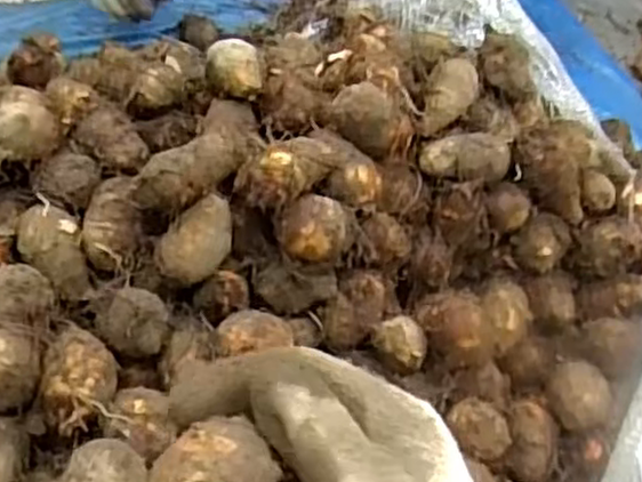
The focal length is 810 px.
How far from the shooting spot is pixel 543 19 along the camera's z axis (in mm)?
979

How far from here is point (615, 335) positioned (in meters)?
0.516

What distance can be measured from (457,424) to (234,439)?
0.247 meters

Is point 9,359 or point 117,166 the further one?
point 117,166

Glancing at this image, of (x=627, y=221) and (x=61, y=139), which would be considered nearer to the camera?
(x=61, y=139)

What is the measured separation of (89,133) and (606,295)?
0.353 m

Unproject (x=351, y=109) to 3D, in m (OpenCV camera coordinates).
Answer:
(0.018, -0.076, 0.470)

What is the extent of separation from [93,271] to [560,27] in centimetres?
71.5

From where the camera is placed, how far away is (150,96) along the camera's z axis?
0.476 meters

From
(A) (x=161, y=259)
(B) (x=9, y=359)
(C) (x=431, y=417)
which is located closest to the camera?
(C) (x=431, y=417)

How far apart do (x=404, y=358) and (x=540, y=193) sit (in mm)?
149

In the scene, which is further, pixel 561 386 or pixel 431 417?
pixel 561 386

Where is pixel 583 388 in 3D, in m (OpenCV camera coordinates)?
(0.159, 0.090, 0.496)

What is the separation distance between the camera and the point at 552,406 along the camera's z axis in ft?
1.674

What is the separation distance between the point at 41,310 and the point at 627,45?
0.807 m

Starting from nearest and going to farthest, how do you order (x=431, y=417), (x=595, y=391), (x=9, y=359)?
(x=431, y=417) < (x=9, y=359) < (x=595, y=391)

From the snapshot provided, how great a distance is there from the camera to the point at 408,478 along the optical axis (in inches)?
10.35

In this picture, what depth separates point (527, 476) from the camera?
1.606 ft

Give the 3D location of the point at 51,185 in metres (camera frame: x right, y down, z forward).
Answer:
(-0.153, -0.031, 0.459)

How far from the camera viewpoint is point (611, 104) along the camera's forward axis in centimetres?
89.1

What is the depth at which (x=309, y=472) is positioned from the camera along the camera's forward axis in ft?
0.861

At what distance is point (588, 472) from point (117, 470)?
1.073 feet

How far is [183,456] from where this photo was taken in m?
0.254
